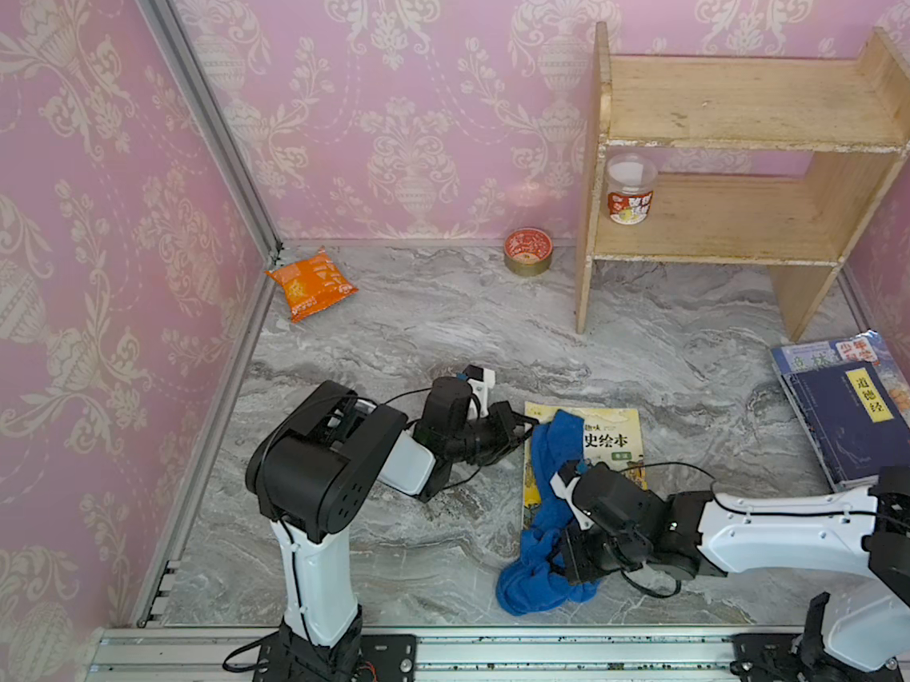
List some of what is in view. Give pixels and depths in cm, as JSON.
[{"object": "white red cup", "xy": [631, 177], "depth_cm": 94.9}, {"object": "wooden two-tier shelf", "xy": [874, 105], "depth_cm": 81.0}, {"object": "orange snack bag", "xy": [311, 285], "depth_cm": 111.5}]
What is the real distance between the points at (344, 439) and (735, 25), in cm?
83.2
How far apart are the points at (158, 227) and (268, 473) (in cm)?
57.9
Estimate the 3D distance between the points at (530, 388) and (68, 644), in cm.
68.9
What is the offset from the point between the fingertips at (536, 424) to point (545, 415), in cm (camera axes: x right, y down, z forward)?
1.4, -1.4, 0.3
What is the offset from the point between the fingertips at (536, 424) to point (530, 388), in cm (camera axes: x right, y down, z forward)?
-1.0, -5.0, 5.4
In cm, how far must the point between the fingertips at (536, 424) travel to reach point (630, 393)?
17.2
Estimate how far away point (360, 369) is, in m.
1.042
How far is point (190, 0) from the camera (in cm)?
90.1
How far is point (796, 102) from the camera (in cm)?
81.5
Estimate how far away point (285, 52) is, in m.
0.963
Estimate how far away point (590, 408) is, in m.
0.985
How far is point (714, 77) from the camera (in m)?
0.852
